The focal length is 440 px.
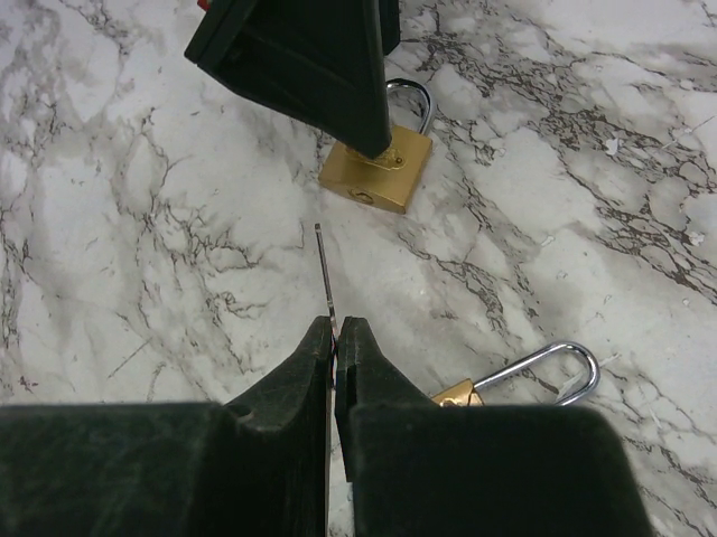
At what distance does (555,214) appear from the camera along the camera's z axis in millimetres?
204

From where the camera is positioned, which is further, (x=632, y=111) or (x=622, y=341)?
(x=632, y=111)

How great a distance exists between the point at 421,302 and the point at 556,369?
6.4 centimetres

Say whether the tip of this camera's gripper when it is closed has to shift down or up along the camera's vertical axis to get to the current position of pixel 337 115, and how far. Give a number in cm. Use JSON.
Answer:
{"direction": "up", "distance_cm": 8.0}

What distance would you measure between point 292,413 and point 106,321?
0.724 ft

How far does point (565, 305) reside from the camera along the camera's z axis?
19.0cm

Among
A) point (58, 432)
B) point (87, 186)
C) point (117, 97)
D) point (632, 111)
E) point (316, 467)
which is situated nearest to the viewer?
point (58, 432)

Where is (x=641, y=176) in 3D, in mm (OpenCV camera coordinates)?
(128, -43, 200)

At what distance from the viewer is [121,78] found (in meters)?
0.312

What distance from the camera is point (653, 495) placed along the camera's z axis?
0.529ft

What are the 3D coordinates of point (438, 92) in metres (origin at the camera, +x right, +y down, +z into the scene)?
(0.043, -0.098, 0.241)

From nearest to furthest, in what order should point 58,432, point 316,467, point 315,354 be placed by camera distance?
point 58,432 < point 316,467 < point 315,354

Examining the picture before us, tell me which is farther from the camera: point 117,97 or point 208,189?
point 117,97

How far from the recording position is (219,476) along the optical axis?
0.032 metres

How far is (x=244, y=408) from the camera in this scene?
0.241ft

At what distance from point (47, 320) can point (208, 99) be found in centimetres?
16.8

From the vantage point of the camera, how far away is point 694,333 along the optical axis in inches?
6.87

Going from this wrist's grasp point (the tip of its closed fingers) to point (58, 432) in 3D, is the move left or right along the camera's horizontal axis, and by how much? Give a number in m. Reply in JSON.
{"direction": "left", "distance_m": 0.016}

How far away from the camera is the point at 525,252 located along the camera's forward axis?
0.661ft

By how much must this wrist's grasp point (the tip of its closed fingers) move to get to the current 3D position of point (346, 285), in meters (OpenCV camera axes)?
(0.000, -0.011, 0.069)

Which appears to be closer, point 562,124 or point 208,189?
point 562,124

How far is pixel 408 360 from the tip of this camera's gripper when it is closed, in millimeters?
62

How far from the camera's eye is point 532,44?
0.775ft

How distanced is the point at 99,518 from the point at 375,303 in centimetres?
18.4

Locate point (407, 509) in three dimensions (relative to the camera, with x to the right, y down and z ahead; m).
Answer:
(0.003, 0.016, 0.030)

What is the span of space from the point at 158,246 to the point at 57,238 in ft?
0.259

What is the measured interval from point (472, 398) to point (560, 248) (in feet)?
0.260
